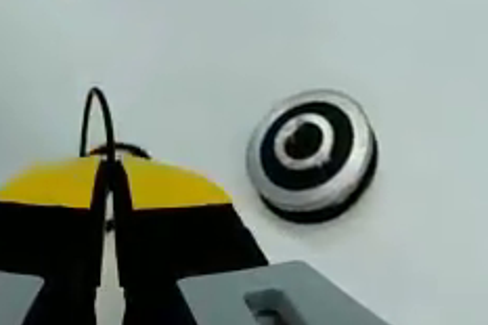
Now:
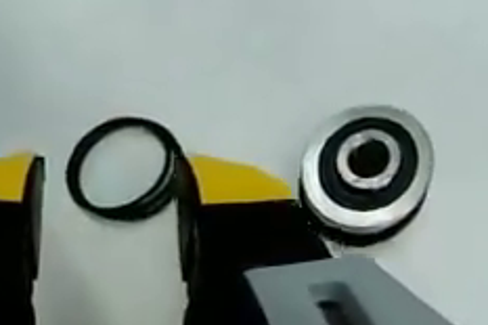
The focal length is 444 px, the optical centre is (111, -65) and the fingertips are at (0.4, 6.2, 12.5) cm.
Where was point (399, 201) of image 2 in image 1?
[338, 177]
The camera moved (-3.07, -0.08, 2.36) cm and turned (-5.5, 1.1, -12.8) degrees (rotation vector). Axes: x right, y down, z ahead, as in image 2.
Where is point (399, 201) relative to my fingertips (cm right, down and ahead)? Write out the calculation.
In image 1: (338, 177)
Lens distortion: too large to triangulate
Estimated depth ~ 8.6 cm
Right of the camera ~ 7.9 cm
Down from the camera ~ 7.2 cm
From the fingertips = (right, down, depth) - fingertips = (7.9, 7.2, 8.6) - (0.4, 6.2, 12.5) = (7.5, 1.0, -3.9) cm
Would closing now pinch that exact spot? no
